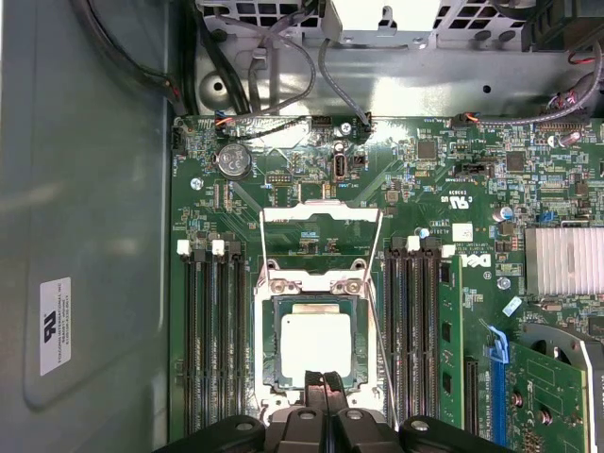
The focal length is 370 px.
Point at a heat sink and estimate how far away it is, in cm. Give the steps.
Pixel: (563, 260)
Edges: (564, 228), (565, 294)
Size in the image = √((565 − 564)² + (294 − 228)²) = 66 px
True size ≈ 4.1 cm
Depth = focal length × true size / size in the image = 370 × 4.1 / 66 = 23.0 cm
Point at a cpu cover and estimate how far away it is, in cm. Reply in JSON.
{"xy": [321, 207], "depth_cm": 18.1}
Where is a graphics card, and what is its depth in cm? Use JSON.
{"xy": [558, 395], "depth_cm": 17.9}
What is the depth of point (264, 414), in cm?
22.6
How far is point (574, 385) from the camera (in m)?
0.170
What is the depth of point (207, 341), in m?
0.228
